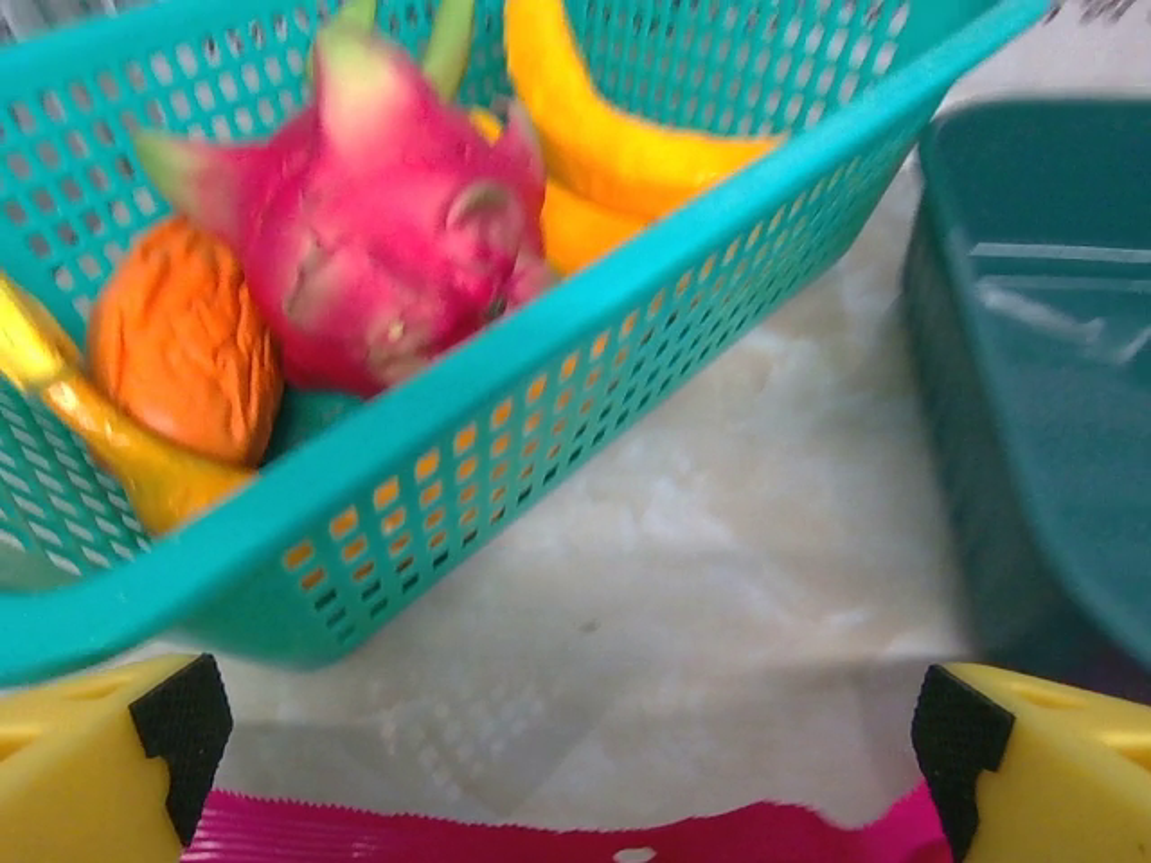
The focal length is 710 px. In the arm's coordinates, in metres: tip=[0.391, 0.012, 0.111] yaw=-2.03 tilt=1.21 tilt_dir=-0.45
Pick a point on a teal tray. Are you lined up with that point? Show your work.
Teal tray: pixel (353, 493)
Going straight down, the gripper lands at: (578, 819)
Error right in the image: about -0.035 m
Error up in the image: about 0.032 m
Image right, in the arm's axes = (cos(yaw), sin(yaw)) = (cos(-2.03), sin(-2.03)) = (-0.443, -0.896)
Image up, in the arm's axes = (-sin(yaw), cos(yaw)) = (0.896, -0.443)
Move = error right * image right + error up * image up = -0.035 * (-0.443, -0.896) + 0.032 * (0.896, -0.443) = (0.044, 0.017) m
Goal = tip + move = (0.391, 0.012) + (0.044, 0.017) = (0.435, 0.029) m
Length of the move = sqrt(0.044^2 + 0.017^2) = 0.047 m
Lined up (within 0.02 m)? 0.047 >= 0.02, so no
